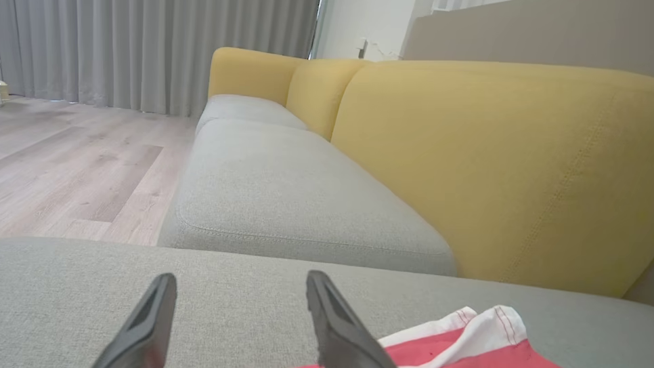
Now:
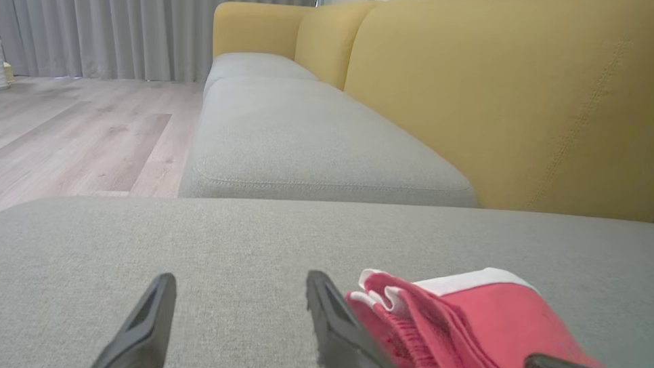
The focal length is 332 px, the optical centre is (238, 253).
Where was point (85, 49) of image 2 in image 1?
[84, 76]
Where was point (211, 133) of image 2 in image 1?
[198, 177]
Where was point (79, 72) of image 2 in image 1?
[75, 98]
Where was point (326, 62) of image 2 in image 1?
[316, 112]
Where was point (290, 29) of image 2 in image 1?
[284, 77]
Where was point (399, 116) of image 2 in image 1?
[382, 172]
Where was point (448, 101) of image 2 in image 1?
[430, 164]
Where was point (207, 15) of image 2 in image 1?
[206, 55]
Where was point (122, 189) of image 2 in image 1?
[105, 219]
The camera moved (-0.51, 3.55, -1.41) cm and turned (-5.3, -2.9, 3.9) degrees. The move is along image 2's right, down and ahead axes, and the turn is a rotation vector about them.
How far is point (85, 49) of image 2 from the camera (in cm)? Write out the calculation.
Same point in image 1: (84, 76)
Lens distortion: small
Without the rotation = (84, 76) rotated by (5.3, 2.9, -3.9) degrees = (83, 50)
Disparity in x = 83 − 85 = -2 px, too small to triangulate
Depth ≈ 321.7 cm
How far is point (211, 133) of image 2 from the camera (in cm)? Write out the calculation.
Same point in image 1: (198, 177)
Lens distortion: small
Without the rotation = (198, 177) rotated by (5.3, 2.9, -3.9) degrees = (208, 147)
Disparity in y = 147 − 133 = 14 px
Pixels from centre = 147 − 253 = -106 px
Depth = (focal length × move down − pixels from centre × move ahead) / disparity = (332 × 3.55 − (-106) × (-1.41)) / 14 = (1178.6 − 149.46) / 14 = 1029.14 / 14 = 73.5 cm
